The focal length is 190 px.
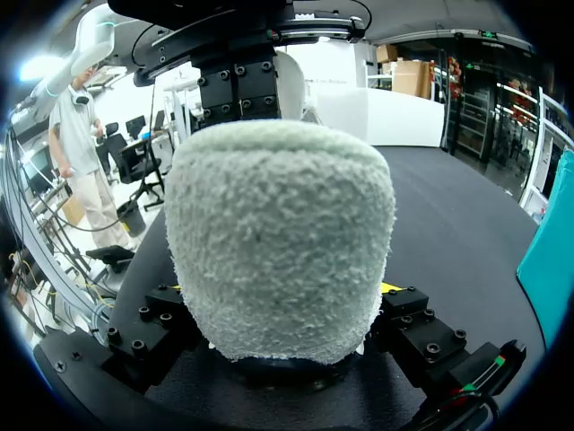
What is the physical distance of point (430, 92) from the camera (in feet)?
6.635

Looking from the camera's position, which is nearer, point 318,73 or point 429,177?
point 429,177

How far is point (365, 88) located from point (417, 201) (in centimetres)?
28.9

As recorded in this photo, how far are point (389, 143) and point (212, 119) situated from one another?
445 millimetres

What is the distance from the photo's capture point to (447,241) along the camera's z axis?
0.145m

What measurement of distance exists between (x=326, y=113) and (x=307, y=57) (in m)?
4.196

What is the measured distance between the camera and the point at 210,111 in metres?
0.103

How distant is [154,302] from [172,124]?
237.0 cm

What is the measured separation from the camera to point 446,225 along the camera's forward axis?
16.4 centimetres

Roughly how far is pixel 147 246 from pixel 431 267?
290mm

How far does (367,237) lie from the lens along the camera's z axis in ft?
0.143

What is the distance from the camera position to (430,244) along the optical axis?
14.6 cm

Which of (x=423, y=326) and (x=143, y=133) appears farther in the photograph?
(x=143, y=133)

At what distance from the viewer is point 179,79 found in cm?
126.0

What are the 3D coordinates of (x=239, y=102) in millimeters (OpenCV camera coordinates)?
(-30, -68, 102)

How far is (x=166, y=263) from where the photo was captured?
5.94 inches

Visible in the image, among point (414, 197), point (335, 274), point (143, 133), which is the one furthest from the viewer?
point (143, 133)

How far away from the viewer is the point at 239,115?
10.7cm

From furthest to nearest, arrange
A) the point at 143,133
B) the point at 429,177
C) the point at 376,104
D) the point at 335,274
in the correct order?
the point at 143,133 > the point at 376,104 > the point at 429,177 > the point at 335,274

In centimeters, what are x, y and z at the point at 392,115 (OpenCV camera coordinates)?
(25.0, -23.2, 36.5)

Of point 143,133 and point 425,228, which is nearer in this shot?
point 425,228

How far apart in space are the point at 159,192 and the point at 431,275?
2417mm

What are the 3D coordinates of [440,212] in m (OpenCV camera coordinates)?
(0.194, 0.001, 0.185)
